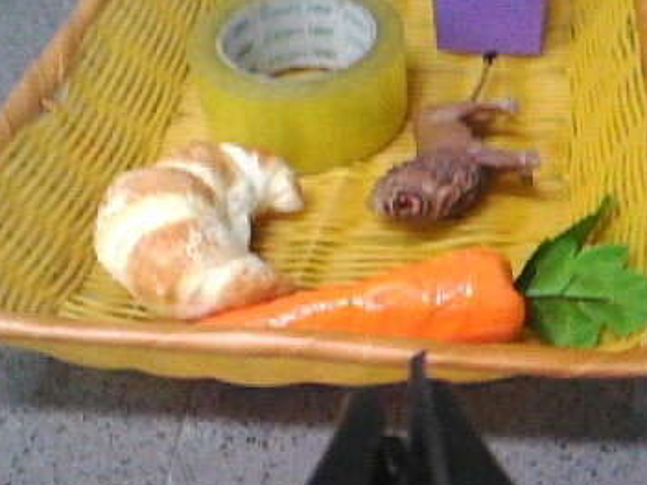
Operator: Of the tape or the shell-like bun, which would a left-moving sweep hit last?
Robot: The shell-like bun.
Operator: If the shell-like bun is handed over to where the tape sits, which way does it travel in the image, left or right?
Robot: Right.
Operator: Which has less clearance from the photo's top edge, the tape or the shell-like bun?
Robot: The tape.
